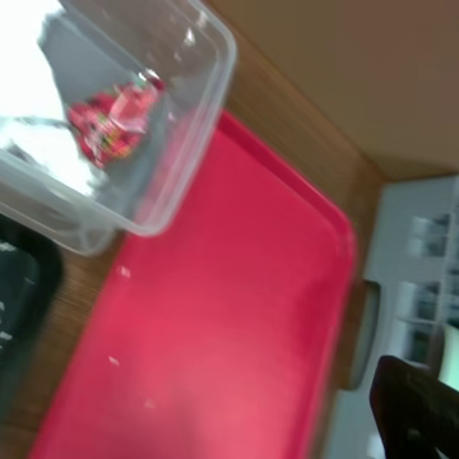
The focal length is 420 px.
Prompt: How far to the side of the end effector does the red tray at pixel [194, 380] lie?
Response: Right: 2.0 centimetres.

Prompt: How far forward is the red tray, measured from the fingertips along where the gripper points?
Response: 22.6 centimetres.

